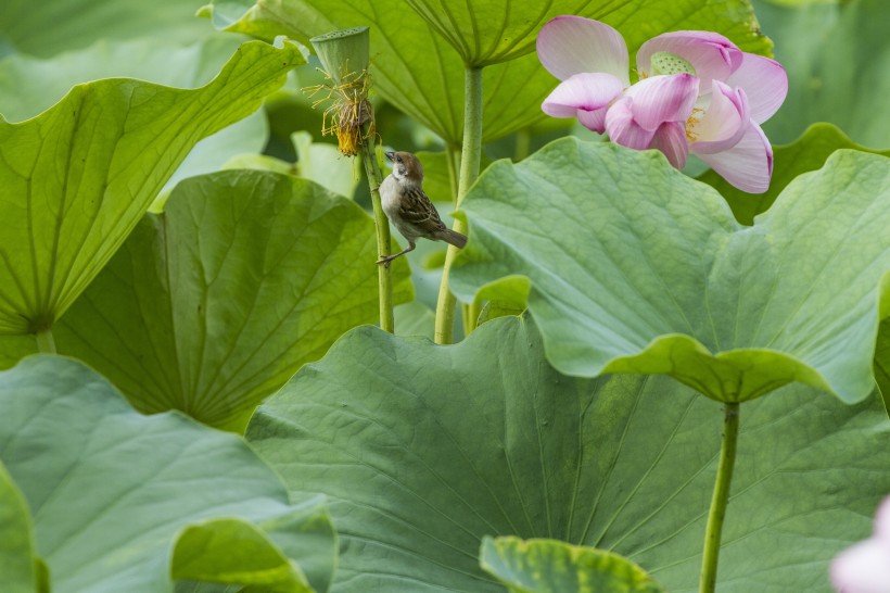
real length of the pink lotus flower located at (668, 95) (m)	0.3
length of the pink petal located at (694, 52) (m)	0.1
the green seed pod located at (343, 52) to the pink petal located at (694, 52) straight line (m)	0.4
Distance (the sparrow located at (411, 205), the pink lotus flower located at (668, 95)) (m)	0.3
